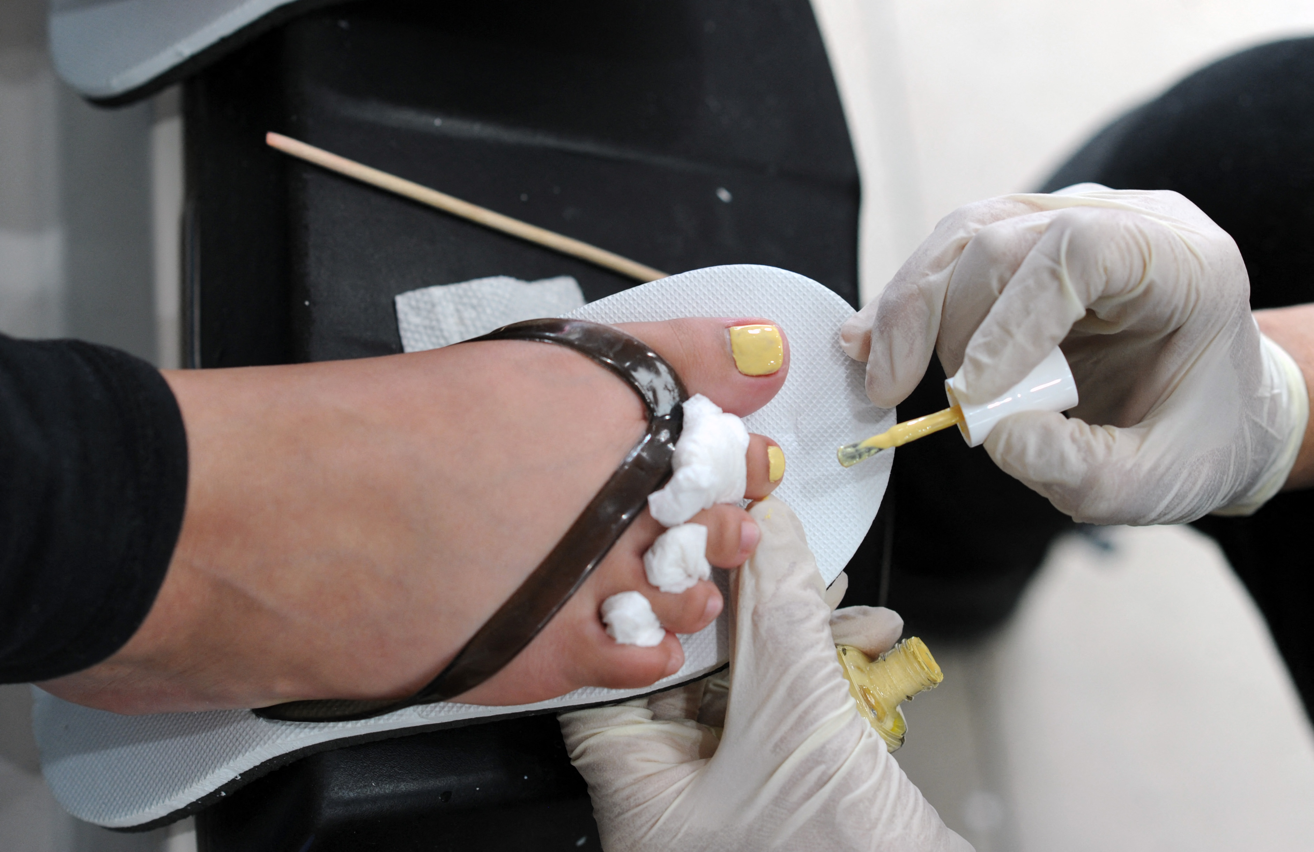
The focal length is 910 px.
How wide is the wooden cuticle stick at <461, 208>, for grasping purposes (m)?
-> 0.004 m
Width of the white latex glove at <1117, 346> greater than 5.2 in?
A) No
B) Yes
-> A) No
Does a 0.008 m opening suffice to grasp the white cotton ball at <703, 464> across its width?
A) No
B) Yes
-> A) No
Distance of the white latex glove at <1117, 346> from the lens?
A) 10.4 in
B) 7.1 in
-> A) 10.4 in
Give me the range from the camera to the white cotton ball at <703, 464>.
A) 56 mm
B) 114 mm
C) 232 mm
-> C) 232 mm
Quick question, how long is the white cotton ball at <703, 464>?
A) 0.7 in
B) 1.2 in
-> B) 1.2 in
